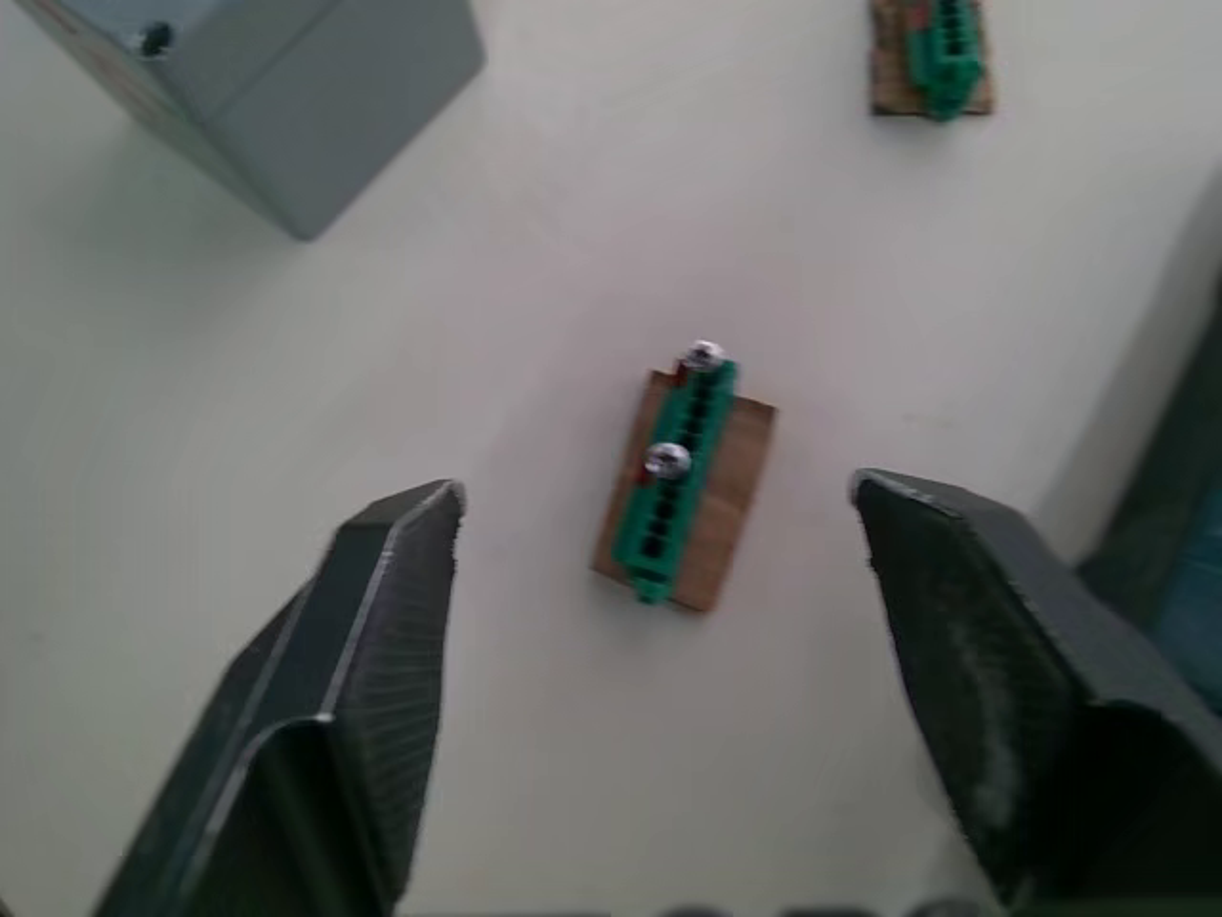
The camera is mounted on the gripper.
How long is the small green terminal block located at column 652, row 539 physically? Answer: 52 millimetres
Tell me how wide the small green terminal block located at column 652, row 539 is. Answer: 13 millimetres
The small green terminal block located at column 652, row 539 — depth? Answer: 148 millimetres
